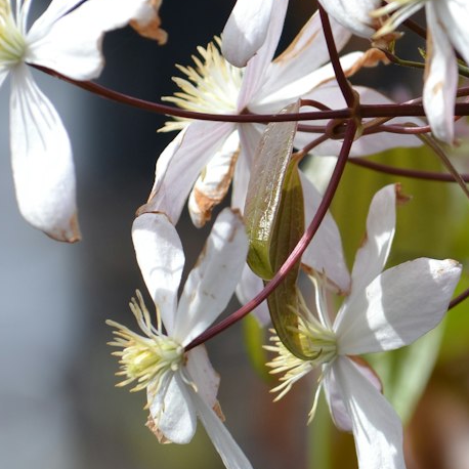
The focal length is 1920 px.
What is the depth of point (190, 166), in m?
0.267
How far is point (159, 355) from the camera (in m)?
0.259
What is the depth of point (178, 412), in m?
0.258
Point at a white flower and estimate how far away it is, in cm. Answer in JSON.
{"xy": [359, 335], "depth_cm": 25.6}
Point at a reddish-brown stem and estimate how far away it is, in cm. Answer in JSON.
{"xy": [295, 254], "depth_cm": 25.4}
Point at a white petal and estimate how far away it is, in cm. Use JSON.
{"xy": [375, 452], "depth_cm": 25.0}
